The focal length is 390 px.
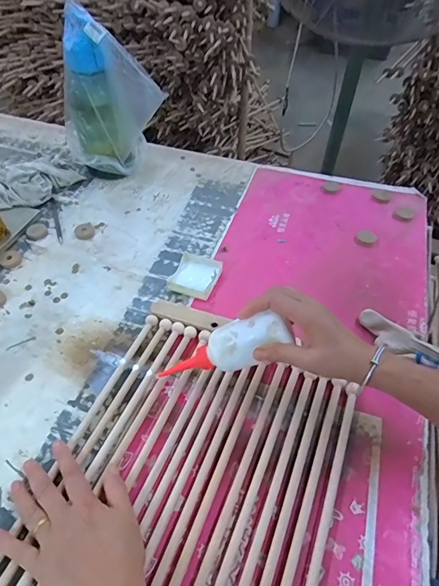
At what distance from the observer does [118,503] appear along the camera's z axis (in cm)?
40.6

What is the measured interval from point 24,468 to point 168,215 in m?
0.49

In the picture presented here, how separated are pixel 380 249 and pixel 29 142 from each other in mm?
807

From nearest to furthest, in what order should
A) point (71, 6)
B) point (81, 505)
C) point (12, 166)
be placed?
point (81, 505) → point (71, 6) → point (12, 166)

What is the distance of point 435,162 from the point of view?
1454mm

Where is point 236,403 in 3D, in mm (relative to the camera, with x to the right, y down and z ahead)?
(21, 142, 504)

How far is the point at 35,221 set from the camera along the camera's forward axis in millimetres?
729

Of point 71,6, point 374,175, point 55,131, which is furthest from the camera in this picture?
point 374,175

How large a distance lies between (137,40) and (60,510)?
4.015 feet

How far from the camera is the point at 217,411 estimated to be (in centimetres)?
50.2

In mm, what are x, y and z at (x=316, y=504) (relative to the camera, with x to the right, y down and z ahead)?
(106, 230, 429)

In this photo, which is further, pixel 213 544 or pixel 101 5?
pixel 101 5

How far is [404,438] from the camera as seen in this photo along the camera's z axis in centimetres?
48.0

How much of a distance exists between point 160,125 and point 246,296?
3.044 feet

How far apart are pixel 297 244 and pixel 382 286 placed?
0.16 m

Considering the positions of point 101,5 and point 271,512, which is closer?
point 271,512

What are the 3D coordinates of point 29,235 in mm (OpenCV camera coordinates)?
(-342, -104, 709)

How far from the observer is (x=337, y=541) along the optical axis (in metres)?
0.41

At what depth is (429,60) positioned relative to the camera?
1257 mm

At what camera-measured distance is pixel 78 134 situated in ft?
2.46

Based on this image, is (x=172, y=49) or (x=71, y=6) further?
(x=172, y=49)

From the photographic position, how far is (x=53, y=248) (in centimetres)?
69.6

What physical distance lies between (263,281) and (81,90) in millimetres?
466
